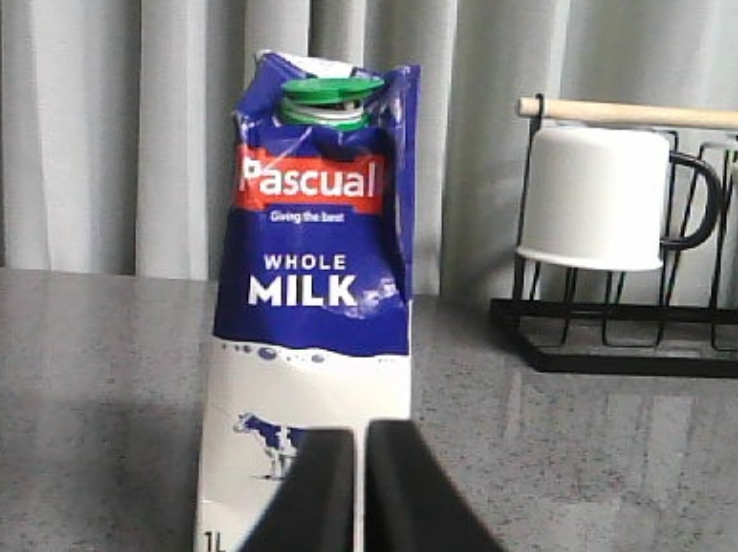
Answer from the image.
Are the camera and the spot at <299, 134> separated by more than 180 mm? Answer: yes
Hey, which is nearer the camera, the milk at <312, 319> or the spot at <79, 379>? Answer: the milk at <312, 319>
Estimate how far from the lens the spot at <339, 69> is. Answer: 351 mm
